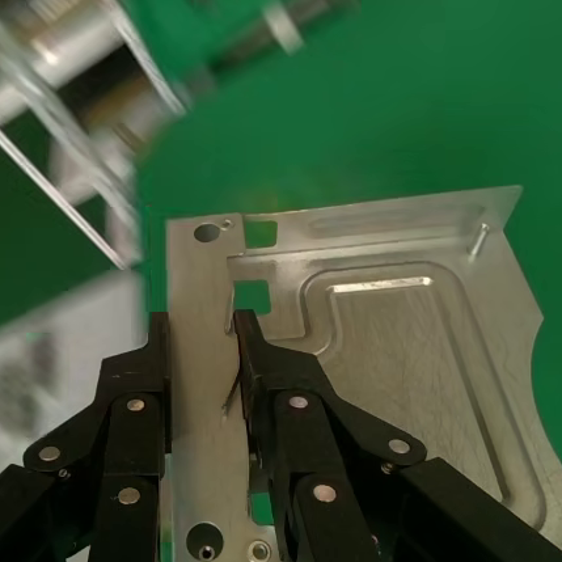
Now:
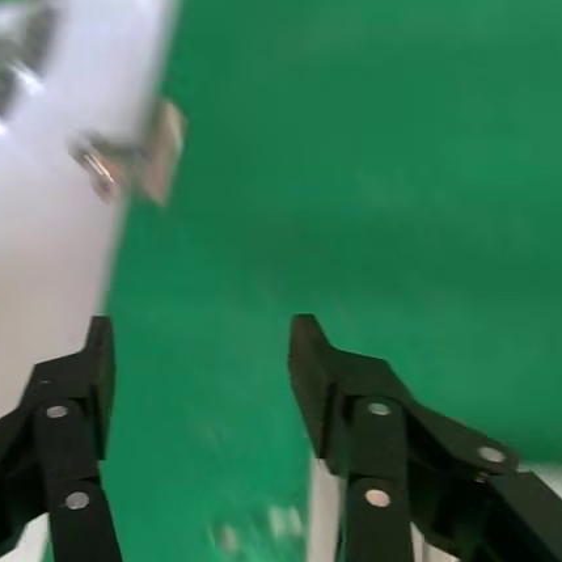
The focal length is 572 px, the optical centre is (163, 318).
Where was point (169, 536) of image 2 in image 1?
out of view
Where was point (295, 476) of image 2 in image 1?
out of view
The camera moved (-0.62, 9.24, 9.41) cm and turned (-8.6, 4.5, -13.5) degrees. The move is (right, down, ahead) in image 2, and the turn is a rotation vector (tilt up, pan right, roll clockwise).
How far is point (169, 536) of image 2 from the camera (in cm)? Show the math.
Match in image 1: out of view, so can't triangulate
Estimated depth ~ 24.6 cm
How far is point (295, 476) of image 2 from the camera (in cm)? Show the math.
Match in image 1: out of view, so can't triangulate
Estimated depth ~ 24.4 cm
